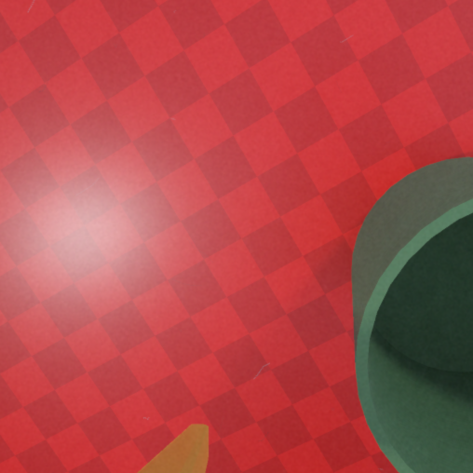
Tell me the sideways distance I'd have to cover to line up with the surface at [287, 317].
2.7 cm to the left
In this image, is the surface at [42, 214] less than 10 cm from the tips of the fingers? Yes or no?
no
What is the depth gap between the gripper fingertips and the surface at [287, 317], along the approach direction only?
10.0 cm
